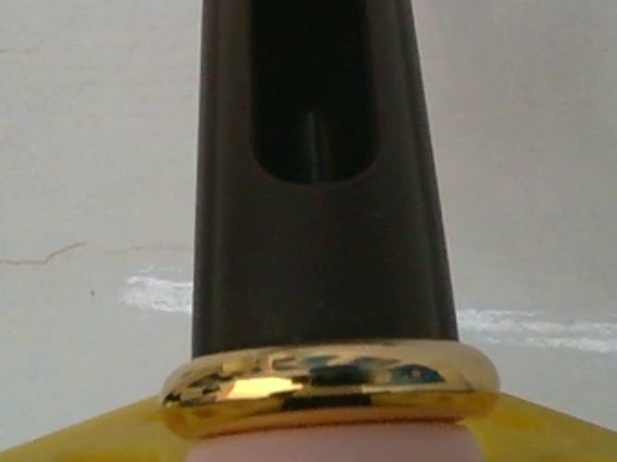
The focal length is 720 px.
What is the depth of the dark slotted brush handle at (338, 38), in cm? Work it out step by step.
Actual span ≈ 2.4 cm
Edges: (203, 38), (413, 38)
Span in the image = 413 - 203 = 210 px
Distance from the camera = focal length × actual span / span in the image = 720 × 2.4 / 210 = 8.2 cm
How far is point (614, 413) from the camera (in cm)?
18.6
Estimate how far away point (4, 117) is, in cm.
22.3
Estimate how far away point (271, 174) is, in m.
0.07
